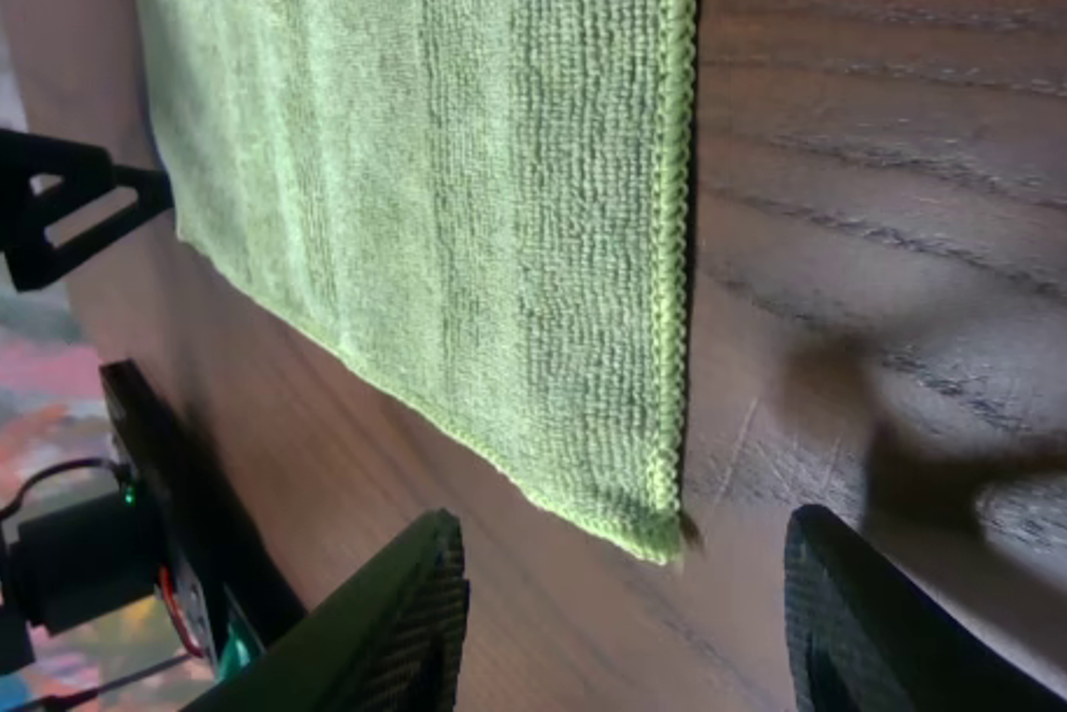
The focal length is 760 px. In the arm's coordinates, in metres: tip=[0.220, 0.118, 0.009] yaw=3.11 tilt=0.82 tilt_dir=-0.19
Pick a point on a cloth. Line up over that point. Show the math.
Cloth: at (416, 24)
Spot straight below the gripper: (740, 489)
Gap right in the image ≈ -0.085 m
Gap up in the image ≈ 0.066 m
Image right, in the arm's axes = (cos(yaw), sin(yaw)) = (cos(3.11), sin(3.11)) = (-1.000, 0.032)
Image up, in the arm's axes = (-sin(yaw), cos(yaw)) = (-0.032, -1.000)
Move = gap right × image right + gap up × image up = -0.085 × (-1.000, 0.032) + 0.066 × (-0.032, -1.000) = (0.083, -0.069) m
New position = tip + move = (0.220, 0.118) + (0.083, -0.069) = (0.303, 0.049) m
Length of the move = √(0.083² + (-0.069)²) = 0.108 m
Lined up before moving (within 0.02 m)? 0.108 ≥ 0.02, so no
